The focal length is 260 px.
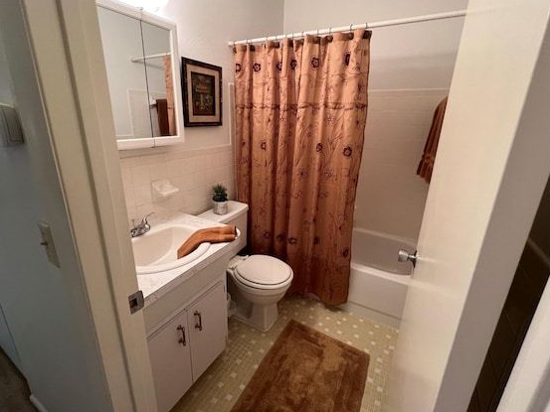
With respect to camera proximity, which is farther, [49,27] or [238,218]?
[238,218]

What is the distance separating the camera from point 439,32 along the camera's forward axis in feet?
6.07

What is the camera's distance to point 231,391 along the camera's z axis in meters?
1.39

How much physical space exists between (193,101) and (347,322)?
1823 mm

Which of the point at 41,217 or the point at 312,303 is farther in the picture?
the point at 312,303

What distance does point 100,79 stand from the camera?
50cm

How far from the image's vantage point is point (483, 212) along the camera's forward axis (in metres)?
0.37

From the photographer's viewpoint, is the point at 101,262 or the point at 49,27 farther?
the point at 101,262

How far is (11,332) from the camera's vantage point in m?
1.08

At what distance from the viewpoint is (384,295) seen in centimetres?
181

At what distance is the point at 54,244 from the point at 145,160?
0.86 metres

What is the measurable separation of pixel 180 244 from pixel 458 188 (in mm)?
1265

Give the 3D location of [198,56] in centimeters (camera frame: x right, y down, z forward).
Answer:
(-47, -92, 152)

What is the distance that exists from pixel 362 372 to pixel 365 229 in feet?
4.18

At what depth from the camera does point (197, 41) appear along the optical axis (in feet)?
4.87

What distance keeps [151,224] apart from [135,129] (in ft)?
1.68

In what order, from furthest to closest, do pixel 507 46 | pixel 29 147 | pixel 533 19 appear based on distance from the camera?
pixel 29 147 → pixel 507 46 → pixel 533 19

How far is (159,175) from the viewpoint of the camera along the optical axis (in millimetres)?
1434

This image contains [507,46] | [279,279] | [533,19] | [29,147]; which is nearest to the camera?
[533,19]

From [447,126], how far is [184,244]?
1.16 meters

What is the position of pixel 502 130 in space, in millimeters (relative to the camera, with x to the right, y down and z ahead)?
(305, -102, 346)

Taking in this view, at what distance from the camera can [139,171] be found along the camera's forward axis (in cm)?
133

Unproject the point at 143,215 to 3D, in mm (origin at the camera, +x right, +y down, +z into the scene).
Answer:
(-722, 52, 1388)
